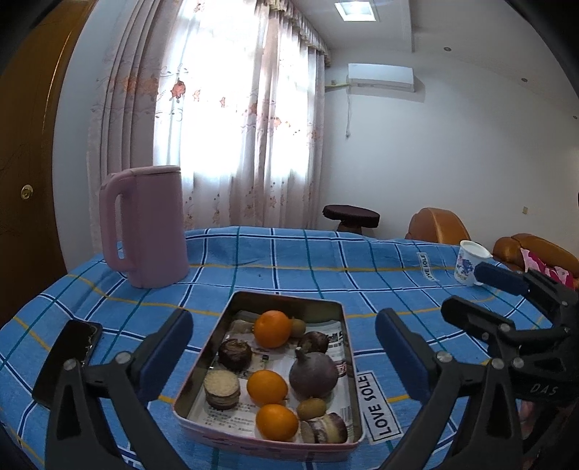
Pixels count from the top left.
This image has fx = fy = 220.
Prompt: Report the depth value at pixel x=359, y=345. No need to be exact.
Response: 0.26 m.

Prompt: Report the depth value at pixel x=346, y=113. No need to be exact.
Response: 2.26 m.

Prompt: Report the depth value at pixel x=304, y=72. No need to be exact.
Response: 1.74 m.

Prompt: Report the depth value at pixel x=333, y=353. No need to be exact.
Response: 0.25 m.

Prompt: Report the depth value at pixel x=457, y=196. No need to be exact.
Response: 1.92 m.

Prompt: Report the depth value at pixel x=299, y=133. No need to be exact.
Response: 1.99 m.

